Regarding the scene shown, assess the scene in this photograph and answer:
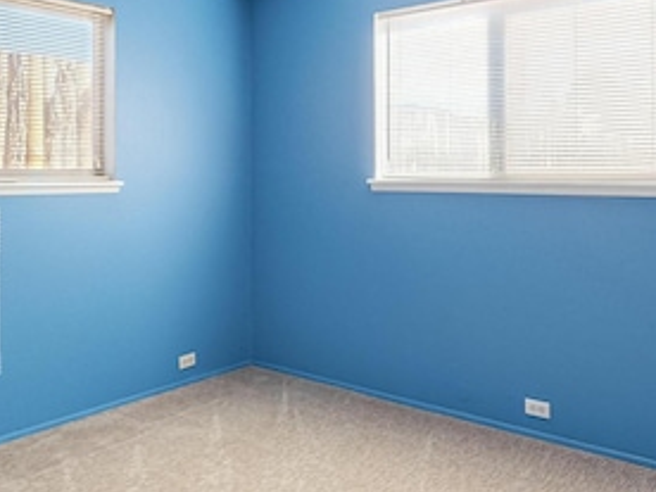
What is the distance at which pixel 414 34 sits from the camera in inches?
149

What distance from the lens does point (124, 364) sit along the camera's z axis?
160 inches

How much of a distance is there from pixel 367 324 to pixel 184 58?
1898mm

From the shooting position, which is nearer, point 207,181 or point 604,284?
point 604,284

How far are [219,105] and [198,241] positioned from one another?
849 millimetres

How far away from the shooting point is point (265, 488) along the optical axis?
299cm

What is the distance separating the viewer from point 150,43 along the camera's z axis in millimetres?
3994

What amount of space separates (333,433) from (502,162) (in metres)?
1.57

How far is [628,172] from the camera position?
299cm

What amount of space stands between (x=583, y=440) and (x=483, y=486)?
610 millimetres

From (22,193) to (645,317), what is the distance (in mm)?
2949

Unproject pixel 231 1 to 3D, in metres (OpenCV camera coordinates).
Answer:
(-0.60, -1.57, 4.40)

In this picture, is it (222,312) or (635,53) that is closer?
(635,53)

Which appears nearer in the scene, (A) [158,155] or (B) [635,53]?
(B) [635,53]

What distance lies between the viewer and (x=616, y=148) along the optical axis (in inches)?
119

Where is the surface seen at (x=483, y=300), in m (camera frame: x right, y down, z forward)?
(0.79, 0.27, 3.53)

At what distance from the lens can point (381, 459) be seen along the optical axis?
3.22m

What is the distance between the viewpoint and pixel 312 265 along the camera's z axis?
4.33m

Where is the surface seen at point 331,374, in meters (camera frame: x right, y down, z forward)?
(0.04, 0.74, 4.30)

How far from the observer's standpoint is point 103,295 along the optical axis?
3.92 m

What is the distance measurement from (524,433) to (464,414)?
13.7 inches
